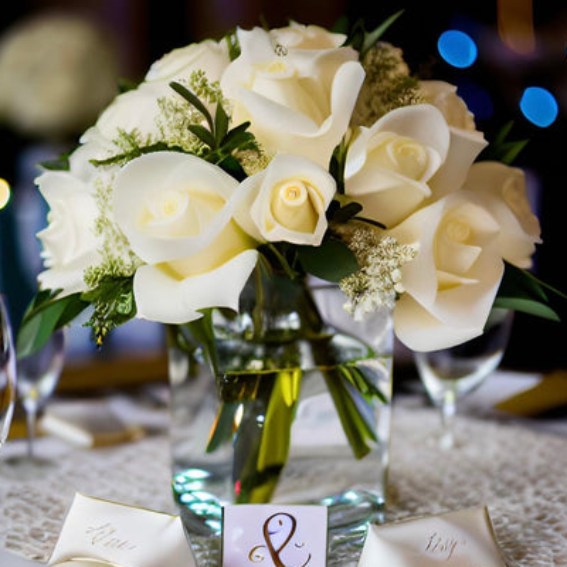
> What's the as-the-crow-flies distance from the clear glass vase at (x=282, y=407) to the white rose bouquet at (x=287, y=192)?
154 mm.
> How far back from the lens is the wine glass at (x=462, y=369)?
1104 mm.
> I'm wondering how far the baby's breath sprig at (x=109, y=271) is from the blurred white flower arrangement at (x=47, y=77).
1753 mm.
